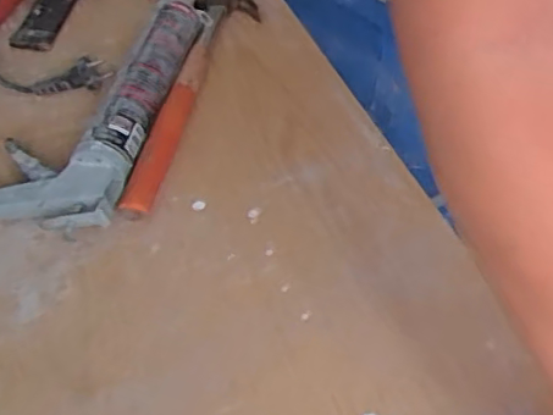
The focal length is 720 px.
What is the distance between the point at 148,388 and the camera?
55.8cm

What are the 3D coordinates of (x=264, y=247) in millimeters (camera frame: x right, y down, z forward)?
(-10, 34, 627)

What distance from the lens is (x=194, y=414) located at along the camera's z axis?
0.542 m

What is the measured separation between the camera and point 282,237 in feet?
2.061

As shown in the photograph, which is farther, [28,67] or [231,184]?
[28,67]

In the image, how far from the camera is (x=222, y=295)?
0.601 meters

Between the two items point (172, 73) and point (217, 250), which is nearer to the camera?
point (217, 250)

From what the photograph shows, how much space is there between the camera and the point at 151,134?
67.9 cm

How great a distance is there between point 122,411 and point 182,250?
0.473ft

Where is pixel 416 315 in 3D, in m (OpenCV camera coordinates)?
(0.111, 0.085, 0.568)

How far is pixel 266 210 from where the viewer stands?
0.649 metres

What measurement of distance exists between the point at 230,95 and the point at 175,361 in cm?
29.9

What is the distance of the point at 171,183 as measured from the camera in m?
0.670

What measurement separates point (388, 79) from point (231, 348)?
1121 mm

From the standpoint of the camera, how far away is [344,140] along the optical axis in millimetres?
688

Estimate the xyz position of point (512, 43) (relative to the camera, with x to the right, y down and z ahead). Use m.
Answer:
(0.089, -0.062, 0.266)

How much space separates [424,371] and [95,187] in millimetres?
311

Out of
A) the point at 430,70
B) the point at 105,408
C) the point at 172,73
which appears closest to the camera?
the point at 430,70

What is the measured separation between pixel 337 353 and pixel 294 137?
0.755 feet

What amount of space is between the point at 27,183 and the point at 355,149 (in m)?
0.300

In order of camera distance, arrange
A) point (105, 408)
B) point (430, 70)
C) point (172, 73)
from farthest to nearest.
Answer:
point (172, 73), point (105, 408), point (430, 70)

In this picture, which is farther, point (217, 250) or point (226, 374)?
point (217, 250)

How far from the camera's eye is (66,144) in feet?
2.373
